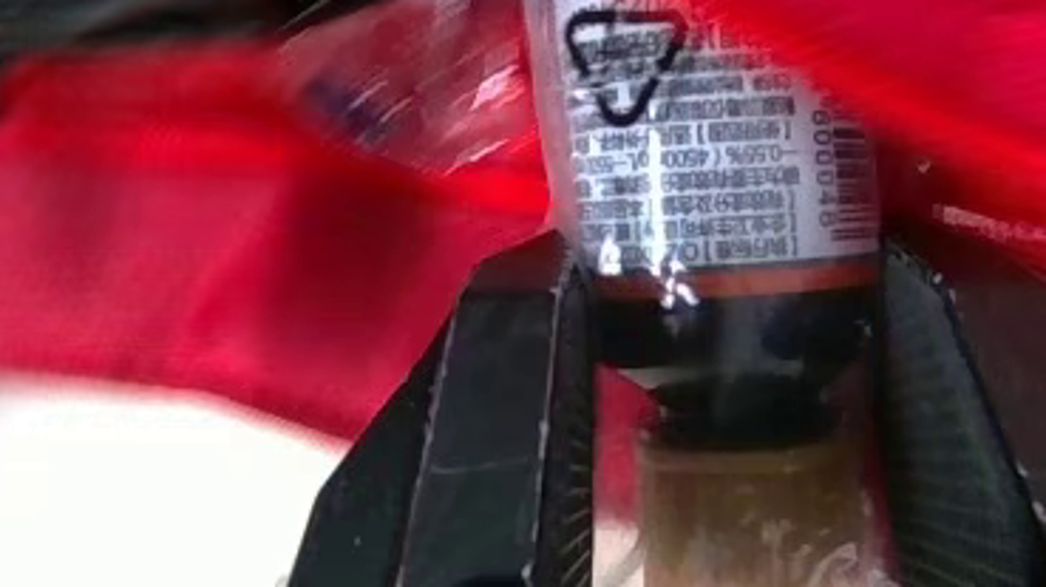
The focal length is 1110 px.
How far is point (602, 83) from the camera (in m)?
0.084
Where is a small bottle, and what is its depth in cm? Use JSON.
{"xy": [715, 185], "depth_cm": 8.3}
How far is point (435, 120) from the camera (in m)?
0.124
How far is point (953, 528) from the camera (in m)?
0.069
